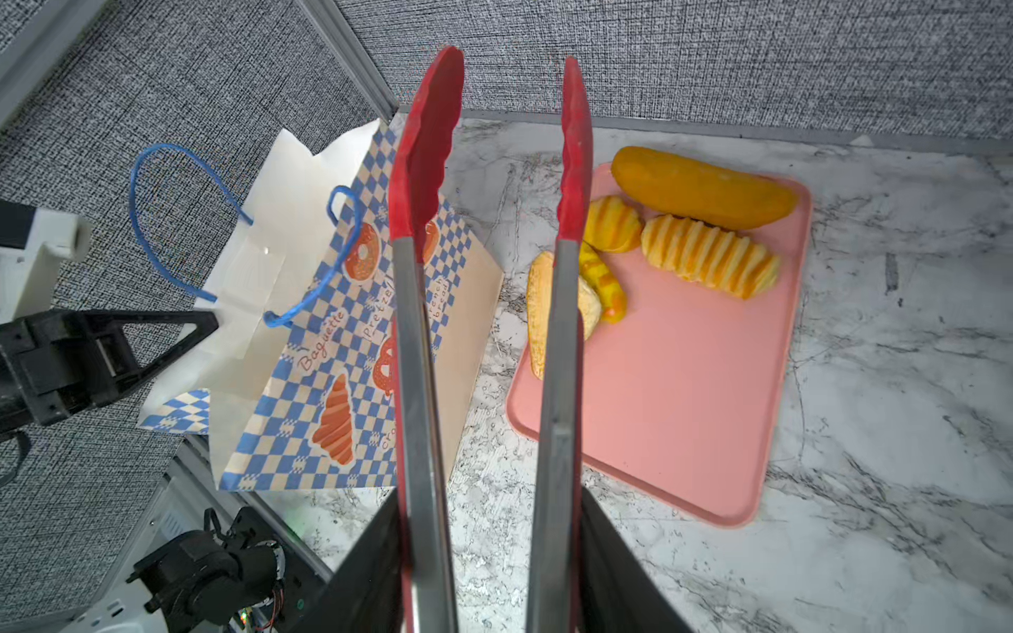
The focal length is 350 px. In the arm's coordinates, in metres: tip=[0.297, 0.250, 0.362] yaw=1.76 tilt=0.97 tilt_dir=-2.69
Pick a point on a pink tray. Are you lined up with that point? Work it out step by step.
Pink tray: at (685, 410)
Going straight down, the gripper lands at: (487, 506)
Error right in the image ≈ 0.103 m
Error up in the image ≈ 0.075 m
Image right, in the arm's axes = (cos(yaw), sin(yaw)) = (cos(1.76), sin(1.76)) = (-0.188, 0.982)
Image up, in the arm's axes = (-sin(yaw), cos(yaw)) = (-0.982, -0.188)
Move = error right × image right + error up × image up = 0.103 × (-0.188, 0.982) + 0.075 × (-0.982, -0.188) = (-0.093, 0.087) m
Goal = tip + move = (0.297, 0.250) + (-0.093, 0.087) = (0.204, 0.337) m
Length of the move = √((-0.093)² + 0.087²) = 0.127 m
Lined up (within 0.02 m)? 0.127 ≥ 0.02, so no
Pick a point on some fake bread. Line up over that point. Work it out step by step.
Fake bread: at (710, 257)
Going straight down, the gripper lands at: (487, 506)
Error right in the image ≈ 0.155 m
Error up in the image ≈ 0.221 m
Image right, in the arm's axes = (cos(yaw), sin(yaw)) = (cos(1.76), sin(1.76)) = (-0.188, 0.982)
Image up, in the arm's axes = (-sin(yaw), cos(yaw)) = (-0.982, -0.188)
Move = error right × image right + error up × image up = 0.155 × (-0.188, 0.982) + 0.221 × (-0.982, -0.188) = (-0.246, 0.111) m
Goal = tip + move = (0.297, 0.250) + (-0.246, 0.111) = (0.051, 0.361) m
Length of the move = √((-0.246)² + 0.111²) = 0.270 m
Already lined up (within 0.02 m)? 0.270 ≥ 0.02, so no
